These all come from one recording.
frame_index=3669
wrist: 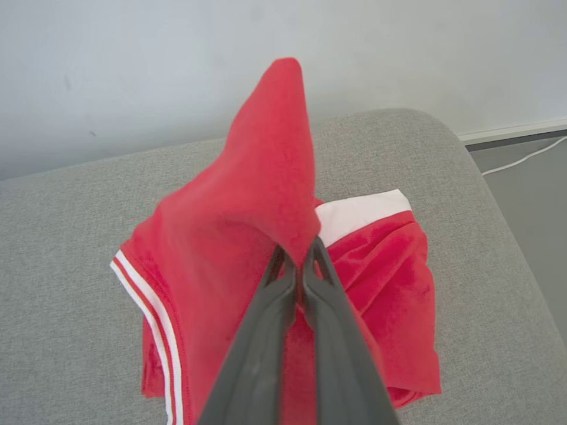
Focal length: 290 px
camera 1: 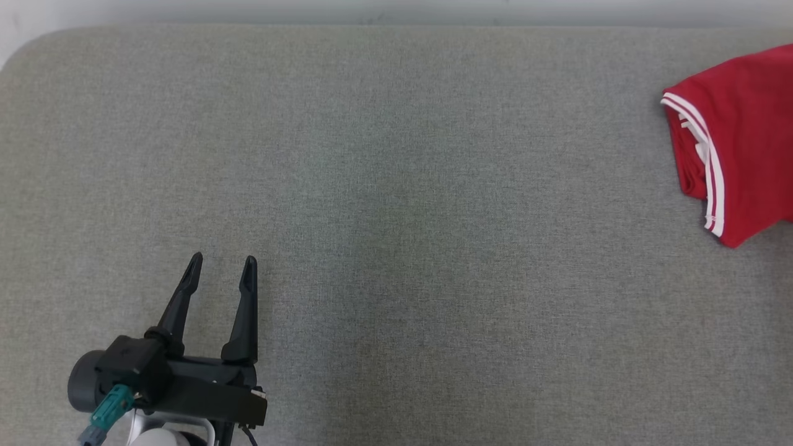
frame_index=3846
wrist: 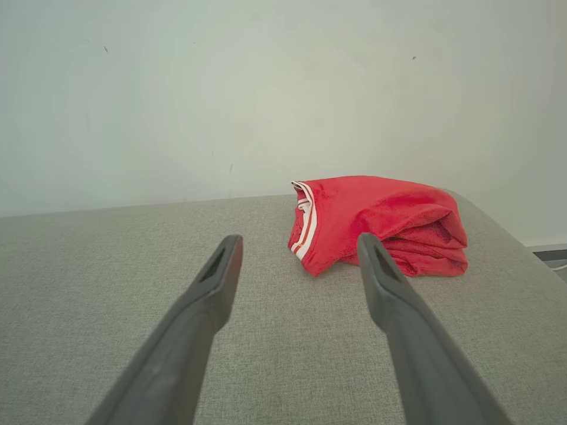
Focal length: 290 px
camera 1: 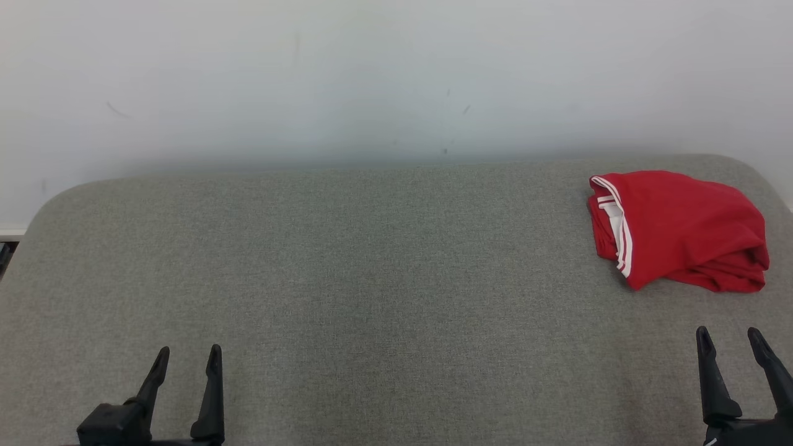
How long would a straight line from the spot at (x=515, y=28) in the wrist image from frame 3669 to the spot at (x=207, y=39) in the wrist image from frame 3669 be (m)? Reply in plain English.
Best guess: 0.371 m.

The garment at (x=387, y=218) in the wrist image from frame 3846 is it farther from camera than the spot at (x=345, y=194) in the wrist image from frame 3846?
no

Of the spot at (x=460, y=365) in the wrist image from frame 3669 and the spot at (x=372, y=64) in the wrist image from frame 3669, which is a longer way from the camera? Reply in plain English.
I'd go with the spot at (x=372, y=64) in the wrist image from frame 3669.

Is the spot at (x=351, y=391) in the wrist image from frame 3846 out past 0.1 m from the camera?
yes

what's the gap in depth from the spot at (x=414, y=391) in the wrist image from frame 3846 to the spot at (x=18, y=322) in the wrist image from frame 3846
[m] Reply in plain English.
Around 0.227 m deeper.

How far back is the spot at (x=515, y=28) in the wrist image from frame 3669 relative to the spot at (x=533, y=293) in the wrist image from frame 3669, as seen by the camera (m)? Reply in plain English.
Just about 0.080 m.

